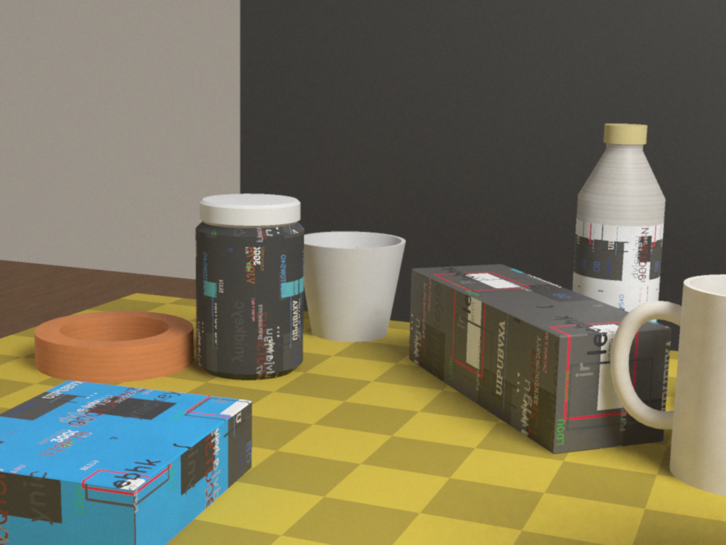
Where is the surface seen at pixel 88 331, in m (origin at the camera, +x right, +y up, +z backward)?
(-0.201, -0.044, -0.810)

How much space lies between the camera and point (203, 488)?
524 millimetres

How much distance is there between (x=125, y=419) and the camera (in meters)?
0.540

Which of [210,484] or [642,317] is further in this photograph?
[642,317]

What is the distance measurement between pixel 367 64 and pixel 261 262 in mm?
468

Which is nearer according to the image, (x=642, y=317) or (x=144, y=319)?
(x=642, y=317)

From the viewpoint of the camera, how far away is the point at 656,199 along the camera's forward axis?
2.568 feet

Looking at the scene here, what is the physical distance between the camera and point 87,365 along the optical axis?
730 mm

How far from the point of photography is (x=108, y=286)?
5.658 meters

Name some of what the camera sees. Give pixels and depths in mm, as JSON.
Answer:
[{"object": "box", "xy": [535, 355], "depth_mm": 627}, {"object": "cup", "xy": [351, 283], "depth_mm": 836}]

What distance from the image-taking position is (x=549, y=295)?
707mm

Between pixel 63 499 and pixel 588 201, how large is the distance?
0.459m

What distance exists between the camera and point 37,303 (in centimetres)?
523.3

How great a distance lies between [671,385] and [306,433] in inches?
10.57

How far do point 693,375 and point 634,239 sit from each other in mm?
230

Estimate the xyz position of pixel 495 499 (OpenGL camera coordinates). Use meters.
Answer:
(0.066, -0.113, -0.549)

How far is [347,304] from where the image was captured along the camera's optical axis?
0.842 m

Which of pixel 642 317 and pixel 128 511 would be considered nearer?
pixel 128 511
